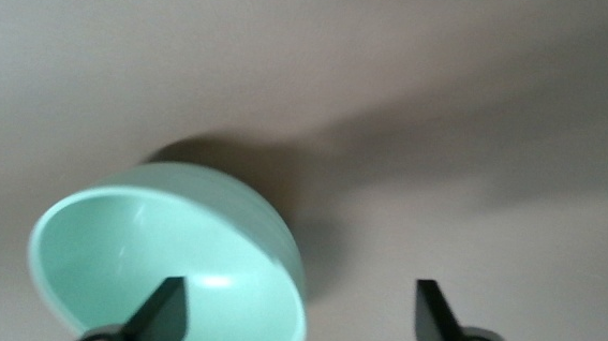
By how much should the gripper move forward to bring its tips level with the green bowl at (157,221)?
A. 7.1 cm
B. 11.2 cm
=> A
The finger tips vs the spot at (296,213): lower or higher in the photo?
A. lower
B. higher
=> A
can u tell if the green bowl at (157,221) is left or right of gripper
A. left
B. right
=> A
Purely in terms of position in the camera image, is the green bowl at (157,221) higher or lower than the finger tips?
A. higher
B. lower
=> A
